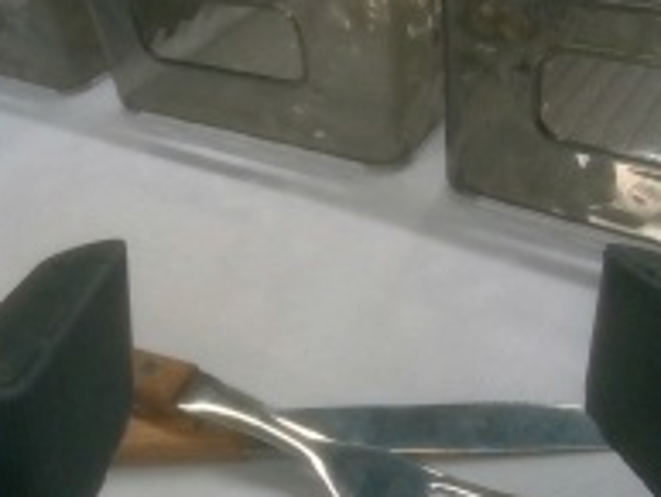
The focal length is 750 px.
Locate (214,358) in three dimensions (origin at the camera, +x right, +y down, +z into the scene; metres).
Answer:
(-0.035, 0.033, 0.222)

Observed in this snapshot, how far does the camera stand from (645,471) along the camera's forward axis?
0.293 ft

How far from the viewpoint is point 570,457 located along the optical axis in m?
0.18

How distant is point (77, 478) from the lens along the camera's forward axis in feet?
0.25

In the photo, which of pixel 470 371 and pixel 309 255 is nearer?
pixel 470 371

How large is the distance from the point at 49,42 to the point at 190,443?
9.58 inches

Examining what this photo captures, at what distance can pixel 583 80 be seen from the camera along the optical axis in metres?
0.21

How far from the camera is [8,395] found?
0.06 metres

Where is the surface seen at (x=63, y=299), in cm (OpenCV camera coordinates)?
(-2.9, 0.6, 7.9)

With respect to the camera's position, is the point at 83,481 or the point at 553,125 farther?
the point at 553,125

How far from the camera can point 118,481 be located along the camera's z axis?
0.630 feet

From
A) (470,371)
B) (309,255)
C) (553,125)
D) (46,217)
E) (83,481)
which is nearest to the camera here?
(83,481)

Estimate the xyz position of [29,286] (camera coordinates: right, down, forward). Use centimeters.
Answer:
(-3.4, 0.4, 8.3)

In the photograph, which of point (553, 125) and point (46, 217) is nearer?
point (553, 125)

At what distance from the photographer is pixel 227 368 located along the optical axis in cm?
21.8

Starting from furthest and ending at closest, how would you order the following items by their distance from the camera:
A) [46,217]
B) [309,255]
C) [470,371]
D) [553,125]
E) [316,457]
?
[46,217] > [309,255] > [553,125] > [470,371] > [316,457]

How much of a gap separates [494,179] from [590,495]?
0.367ft

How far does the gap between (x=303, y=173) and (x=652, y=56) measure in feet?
0.44

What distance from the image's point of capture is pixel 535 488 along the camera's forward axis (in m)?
0.18

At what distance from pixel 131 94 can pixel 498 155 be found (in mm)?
178

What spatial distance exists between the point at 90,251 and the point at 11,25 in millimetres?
318

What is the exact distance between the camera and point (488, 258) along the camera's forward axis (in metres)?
0.24

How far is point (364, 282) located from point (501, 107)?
0.228 feet
